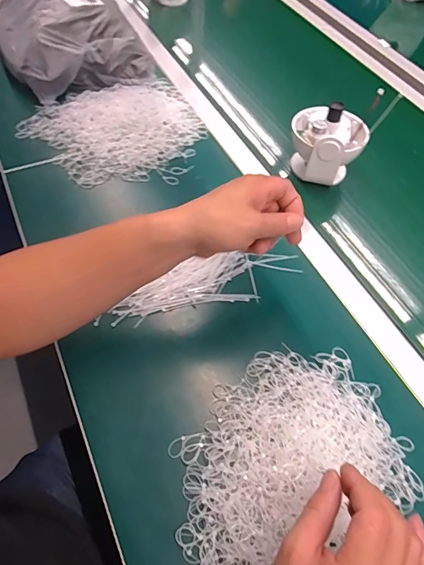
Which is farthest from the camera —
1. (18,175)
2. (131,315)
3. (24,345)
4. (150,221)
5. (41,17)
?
(41,17)

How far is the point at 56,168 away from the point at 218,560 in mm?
575

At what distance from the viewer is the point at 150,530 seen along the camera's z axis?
353mm

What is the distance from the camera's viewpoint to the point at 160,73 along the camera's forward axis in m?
0.773

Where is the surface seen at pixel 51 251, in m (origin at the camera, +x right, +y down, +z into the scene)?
(-0.148, -0.028, 0.363)

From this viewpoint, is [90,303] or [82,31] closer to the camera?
[90,303]

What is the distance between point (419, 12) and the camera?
113.5 centimetres

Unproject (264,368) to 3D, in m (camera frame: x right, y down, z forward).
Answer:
(0.061, 0.100, 0.437)

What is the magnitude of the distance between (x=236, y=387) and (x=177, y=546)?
0.515ft

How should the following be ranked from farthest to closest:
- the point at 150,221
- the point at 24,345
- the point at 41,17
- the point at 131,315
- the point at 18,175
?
the point at 41,17, the point at 18,175, the point at 131,315, the point at 24,345, the point at 150,221

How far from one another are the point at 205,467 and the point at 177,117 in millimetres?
582

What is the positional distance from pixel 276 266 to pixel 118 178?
0.960 feet

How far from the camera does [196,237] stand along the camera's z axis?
356 millimetres

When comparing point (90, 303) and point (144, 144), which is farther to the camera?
point (144, 144)

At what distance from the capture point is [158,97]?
73.1cm

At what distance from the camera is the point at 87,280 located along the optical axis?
364mm

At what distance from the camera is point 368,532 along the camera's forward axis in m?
0.236

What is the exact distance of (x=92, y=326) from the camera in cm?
46.7

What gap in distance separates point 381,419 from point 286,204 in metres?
0.253

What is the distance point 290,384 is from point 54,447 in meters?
0.368

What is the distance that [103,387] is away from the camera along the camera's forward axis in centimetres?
43.2

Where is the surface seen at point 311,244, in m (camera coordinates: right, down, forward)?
(0.181, -0.068, 0.687)

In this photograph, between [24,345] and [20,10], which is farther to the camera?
[20,10]
